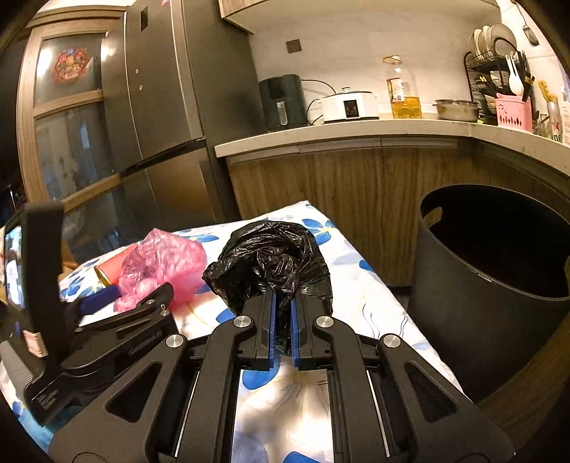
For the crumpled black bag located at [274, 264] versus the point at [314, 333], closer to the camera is the point at [314, 333].
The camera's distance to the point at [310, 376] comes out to 129 millimeters.
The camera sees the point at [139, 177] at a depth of 927 millimeters.
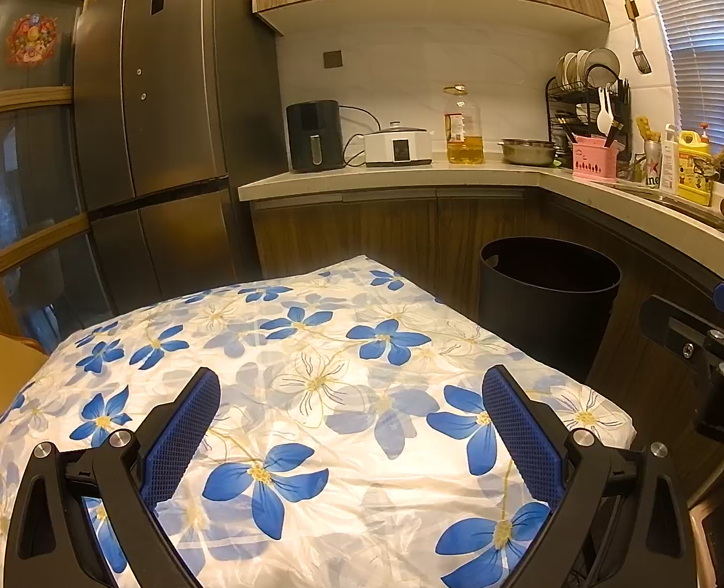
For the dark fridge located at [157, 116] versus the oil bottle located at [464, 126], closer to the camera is the dark fridge.
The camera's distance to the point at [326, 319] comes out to 446 millimeters.
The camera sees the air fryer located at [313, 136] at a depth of 1134 millimeters.
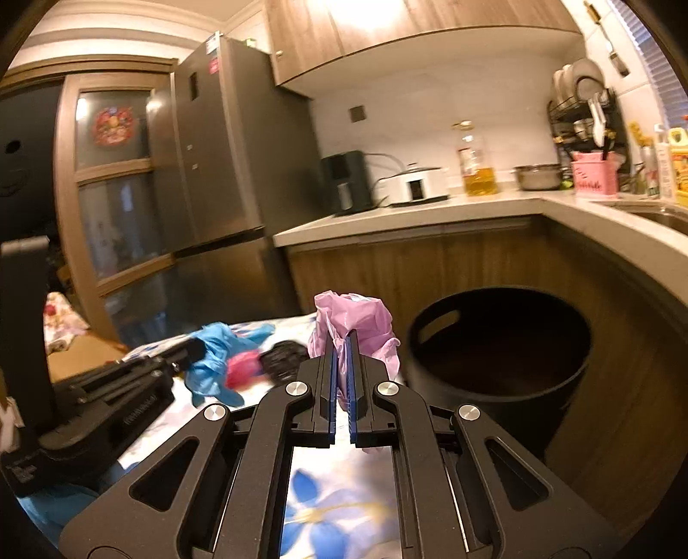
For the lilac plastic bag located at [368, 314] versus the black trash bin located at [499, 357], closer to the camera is the lilac plastic bag.
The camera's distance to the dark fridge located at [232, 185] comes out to 896 millimeters.
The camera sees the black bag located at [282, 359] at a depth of 321 millimeters.
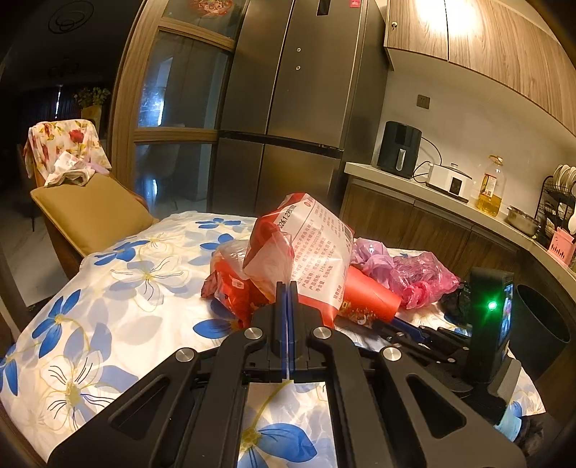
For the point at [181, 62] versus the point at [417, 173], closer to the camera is the point at [181, 62].
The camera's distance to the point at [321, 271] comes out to 142 millimeters.
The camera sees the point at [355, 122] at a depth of 861 millimeters.
